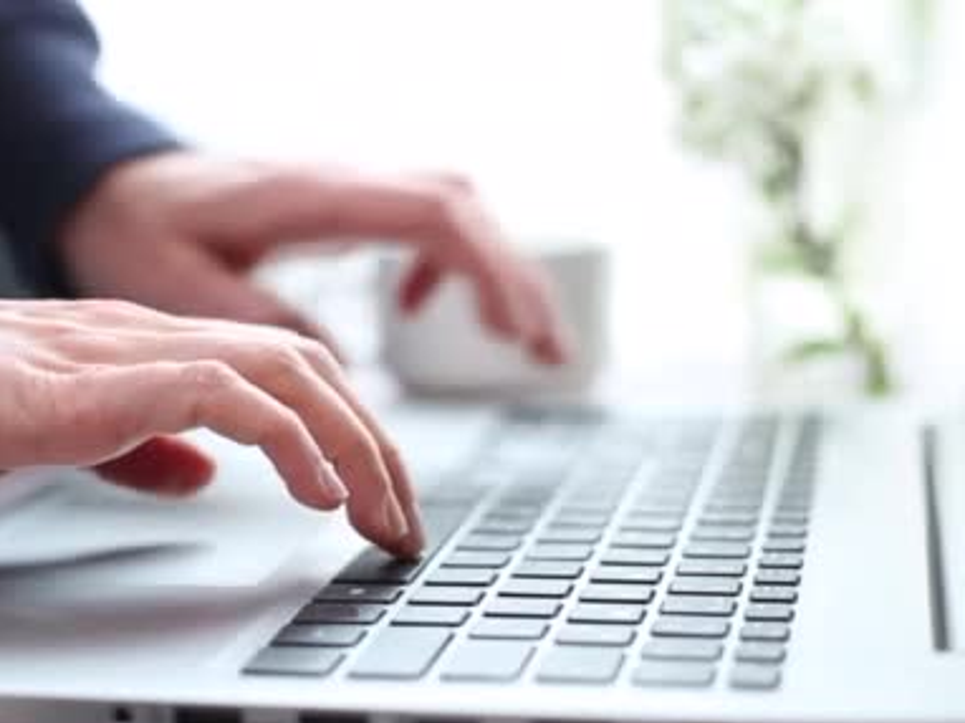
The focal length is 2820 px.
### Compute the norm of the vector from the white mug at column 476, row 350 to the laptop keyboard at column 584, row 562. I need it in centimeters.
about 38.3 cm

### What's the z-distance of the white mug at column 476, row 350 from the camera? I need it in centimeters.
about 105.4 cm

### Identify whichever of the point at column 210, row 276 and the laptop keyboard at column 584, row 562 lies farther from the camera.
the point at column 210, row 276

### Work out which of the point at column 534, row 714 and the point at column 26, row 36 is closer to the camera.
the point at column 534, row 714

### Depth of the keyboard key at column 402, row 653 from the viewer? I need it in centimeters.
about 59.5 cm

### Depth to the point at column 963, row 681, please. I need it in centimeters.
about 56.6 cm

